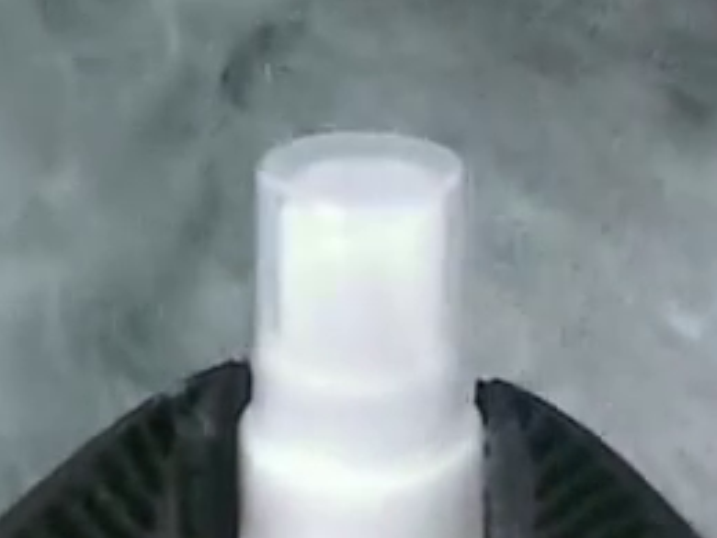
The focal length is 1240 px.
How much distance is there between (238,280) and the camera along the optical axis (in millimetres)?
182

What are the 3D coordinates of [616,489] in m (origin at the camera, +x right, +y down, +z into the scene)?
(0.024, 0.021, 0.118)

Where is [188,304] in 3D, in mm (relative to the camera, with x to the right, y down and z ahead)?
(-25, 5, 184)

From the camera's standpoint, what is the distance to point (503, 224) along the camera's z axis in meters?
0.175

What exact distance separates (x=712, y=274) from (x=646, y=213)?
13mm

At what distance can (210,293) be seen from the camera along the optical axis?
0.183m

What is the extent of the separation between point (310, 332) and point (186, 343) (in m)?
0.068

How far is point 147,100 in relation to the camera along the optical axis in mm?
174

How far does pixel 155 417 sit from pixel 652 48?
8.4 cm

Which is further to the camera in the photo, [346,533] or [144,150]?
[144,150]

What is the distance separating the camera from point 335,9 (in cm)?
16.7

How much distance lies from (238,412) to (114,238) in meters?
0.058

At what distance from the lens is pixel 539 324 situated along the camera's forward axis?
18.0cm

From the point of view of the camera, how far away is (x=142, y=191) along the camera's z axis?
7.02 inches

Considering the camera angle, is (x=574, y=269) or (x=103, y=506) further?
(x=574, y=269)

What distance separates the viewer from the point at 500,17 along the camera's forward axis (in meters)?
0.166

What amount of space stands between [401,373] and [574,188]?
0.061m

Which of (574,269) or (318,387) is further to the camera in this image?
(574,269)

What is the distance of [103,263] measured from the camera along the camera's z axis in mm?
182

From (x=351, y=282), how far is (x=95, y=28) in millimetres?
72

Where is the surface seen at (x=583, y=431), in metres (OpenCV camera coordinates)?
(0.023, 0.017, 0.127)
